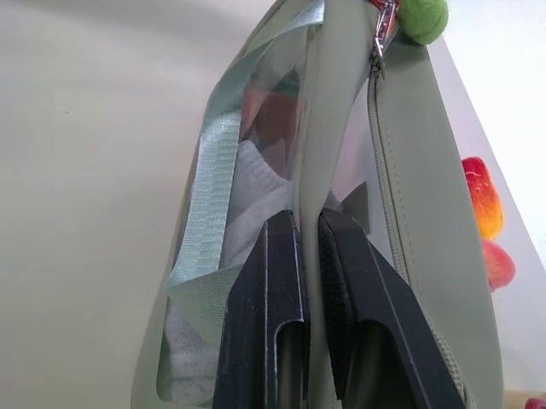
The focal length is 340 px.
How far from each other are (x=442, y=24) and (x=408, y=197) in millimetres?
78

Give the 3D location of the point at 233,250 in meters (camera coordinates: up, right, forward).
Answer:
(-0.017, -0.014, 0.129)

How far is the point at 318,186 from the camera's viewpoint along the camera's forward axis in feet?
0.289

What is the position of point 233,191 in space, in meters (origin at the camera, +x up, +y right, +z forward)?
(0.006, -0.015, 0.144)

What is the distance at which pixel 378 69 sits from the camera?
12.6 cm

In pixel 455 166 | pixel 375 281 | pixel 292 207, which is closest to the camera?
pixel 375 281

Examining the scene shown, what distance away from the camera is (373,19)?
125 mm

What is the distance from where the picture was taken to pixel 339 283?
2.54 inches

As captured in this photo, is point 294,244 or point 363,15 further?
point 363,15

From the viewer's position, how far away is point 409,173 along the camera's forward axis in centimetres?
11.5

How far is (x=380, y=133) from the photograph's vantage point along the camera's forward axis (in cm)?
11.9

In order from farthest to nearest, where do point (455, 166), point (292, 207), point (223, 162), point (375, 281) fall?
1. point (223, 162)
2. point (455, 166)
3. point (292, 207)
4. point (375, 281)

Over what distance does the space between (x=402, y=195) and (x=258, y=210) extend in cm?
5.1

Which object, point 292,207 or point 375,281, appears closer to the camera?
point 375,281

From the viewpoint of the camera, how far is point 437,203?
0.111 m

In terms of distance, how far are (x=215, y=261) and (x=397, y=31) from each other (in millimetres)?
116

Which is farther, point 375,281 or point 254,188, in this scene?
point 254,188

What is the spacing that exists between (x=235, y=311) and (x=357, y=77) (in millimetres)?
88

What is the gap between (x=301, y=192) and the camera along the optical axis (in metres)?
0.086

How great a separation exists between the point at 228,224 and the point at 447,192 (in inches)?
3.19

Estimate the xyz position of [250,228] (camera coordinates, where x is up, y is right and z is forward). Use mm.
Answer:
(-9, -7, 129)

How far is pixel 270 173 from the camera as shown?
0.136 m
